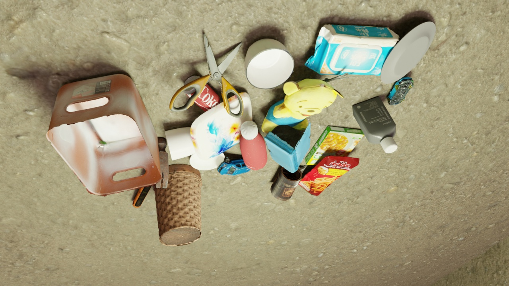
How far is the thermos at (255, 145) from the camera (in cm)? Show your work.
Edges: (246, 120), (257, 170)
Physical size across the line of sight ≈ 14.1 cm
Size in pixels = √((257 - 246)² + (170 - 120)²) = 51 px
Focal length ≈ 360 px
Depth = focal length · physical size / size in pixels = 360 · 14.1 / 51 = 99.5 cm
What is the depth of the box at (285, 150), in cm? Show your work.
Edges: (309, 123), (290, 172)
Physical size across the line of sight ≈ 15.3 cm
Size in pixels = √((309 - 290)² + (172 - 123)²) = 53 px
Depth = focal length · physical size / size in pixels = 360 · 15.3 / 53 = 103.9 cm
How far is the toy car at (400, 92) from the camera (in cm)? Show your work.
Edges: (408, 76), (390, 105)
Physical size across the line of sight ≈ 9.7 cm
Size in pixels = √((408 - 390)² + (105 - 76)²) = 34 px
Depth = focal length · physical size / size in pixels = 360 · 9.7 / 34 = 102.7 cm
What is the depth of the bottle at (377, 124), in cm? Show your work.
Edges: (363, 101), (392, 152)
Physical size across the line of sight ≈ 16.9 cm
Size in pixels = √((392 - 363)² + (152 - 101)²) = 59 px
Depth = focal length · physical size / size in pixels = 360 · 16.9 / 59 = 103.1 cm
